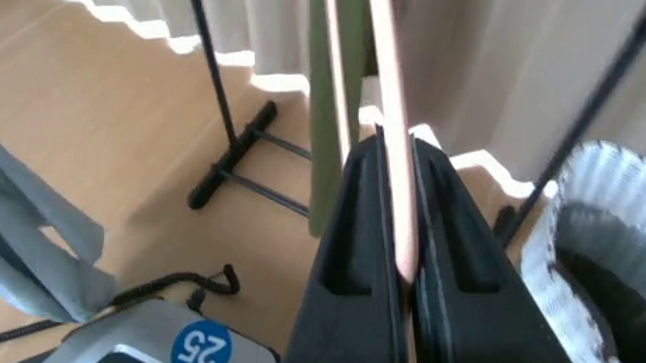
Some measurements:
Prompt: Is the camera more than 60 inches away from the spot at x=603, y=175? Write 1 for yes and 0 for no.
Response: 0

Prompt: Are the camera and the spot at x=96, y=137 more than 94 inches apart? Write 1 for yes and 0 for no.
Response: 0

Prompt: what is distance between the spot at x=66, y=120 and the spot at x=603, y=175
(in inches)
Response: 52.4 inches

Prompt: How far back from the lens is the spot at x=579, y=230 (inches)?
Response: 36.6 inches

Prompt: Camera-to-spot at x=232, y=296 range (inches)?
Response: 42.5 inches

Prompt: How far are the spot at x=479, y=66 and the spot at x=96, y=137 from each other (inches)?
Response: 39.9 inches

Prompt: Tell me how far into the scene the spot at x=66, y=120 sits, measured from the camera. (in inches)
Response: 51.6 inches

